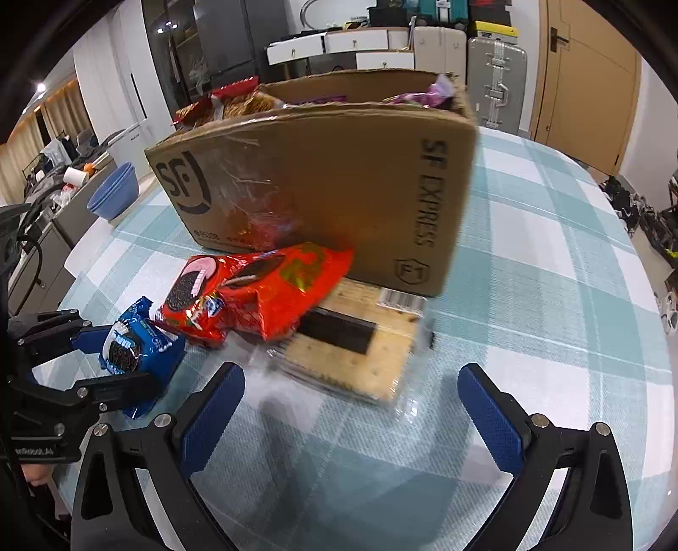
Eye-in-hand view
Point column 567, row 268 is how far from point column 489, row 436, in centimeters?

19.5 centimeters

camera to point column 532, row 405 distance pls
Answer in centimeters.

12.1 centimeters

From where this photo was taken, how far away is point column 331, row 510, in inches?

4.0 inches

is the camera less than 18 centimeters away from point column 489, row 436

yes

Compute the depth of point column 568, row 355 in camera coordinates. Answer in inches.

5.3 inches

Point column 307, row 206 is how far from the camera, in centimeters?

14.0 centimeters

